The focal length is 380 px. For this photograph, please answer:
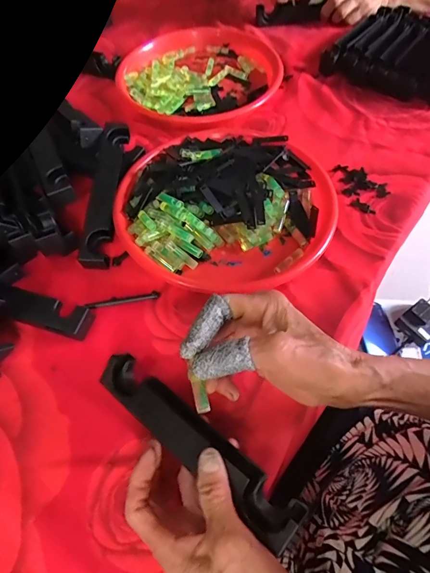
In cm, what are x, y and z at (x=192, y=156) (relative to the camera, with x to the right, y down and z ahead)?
(-2.8, -16.1, 47.3)

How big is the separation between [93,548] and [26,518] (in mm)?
63

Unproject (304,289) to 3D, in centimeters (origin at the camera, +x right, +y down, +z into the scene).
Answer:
(9.5, 0.3, 40.6)

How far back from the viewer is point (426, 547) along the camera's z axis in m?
0.258

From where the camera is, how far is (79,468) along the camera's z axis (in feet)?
1.085

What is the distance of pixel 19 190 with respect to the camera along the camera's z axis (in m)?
0.443

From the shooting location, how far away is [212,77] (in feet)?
2.007

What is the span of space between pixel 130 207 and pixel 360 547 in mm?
385

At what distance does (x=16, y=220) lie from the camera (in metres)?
0.412

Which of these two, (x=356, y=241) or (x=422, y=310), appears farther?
(x=422, y=310)

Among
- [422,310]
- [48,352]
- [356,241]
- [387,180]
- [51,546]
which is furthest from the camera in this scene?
[422,310]

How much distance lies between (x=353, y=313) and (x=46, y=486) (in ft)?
1.071

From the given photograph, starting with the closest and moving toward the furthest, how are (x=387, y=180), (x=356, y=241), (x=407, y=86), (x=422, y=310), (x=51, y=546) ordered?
1. (x=51, y=546)
2. (x=356, y=241)
3. (x=387, y=180)
4. (x=407, y=86)
5. (x=422, y=310)

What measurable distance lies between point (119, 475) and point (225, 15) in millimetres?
763

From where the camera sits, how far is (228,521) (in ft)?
0.798

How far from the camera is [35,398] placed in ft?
1.197

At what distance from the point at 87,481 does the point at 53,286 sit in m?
0.208

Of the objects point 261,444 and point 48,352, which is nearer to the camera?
point 261,444

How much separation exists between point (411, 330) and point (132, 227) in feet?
2.100

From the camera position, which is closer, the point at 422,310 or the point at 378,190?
the point at 378,190

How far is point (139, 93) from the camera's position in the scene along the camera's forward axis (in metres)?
0.584

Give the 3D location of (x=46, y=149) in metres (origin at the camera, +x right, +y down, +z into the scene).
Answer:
(-0.211, -0.172, 0.478)

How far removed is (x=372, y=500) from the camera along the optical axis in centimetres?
30.4
